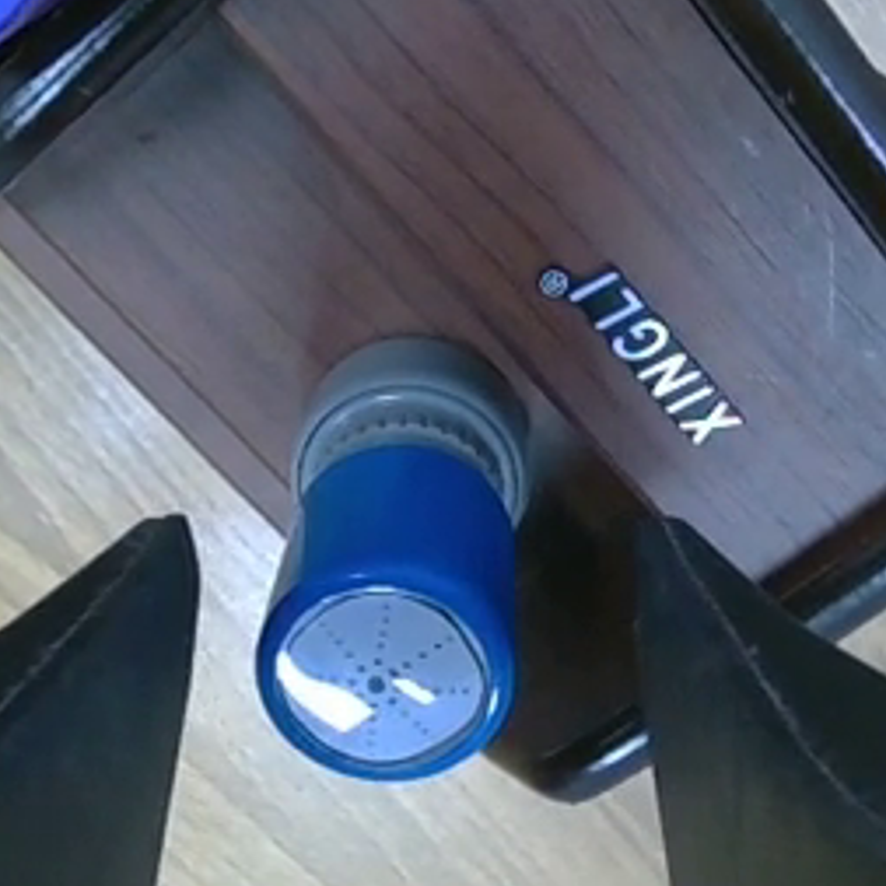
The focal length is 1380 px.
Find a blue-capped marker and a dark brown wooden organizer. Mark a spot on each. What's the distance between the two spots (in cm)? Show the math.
Blue-capped marker: pixel (383, 656), depth: about 13.1 cm
Dark brown wooden organizer: pixel (523, 50), depth: about 14.5 cm
Difference across the image: about 6.2 cm
Depth difference = 14.5 - 13.1 = 1.4 cm
Straight-line distance = sqrt(difference across the image^2 + depth difference^2) = sqrt(6.2^2 + 1.4^2) = 6.4 cm
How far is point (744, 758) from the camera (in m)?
0.09
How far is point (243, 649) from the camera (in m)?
0.32
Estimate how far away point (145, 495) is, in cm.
30.2
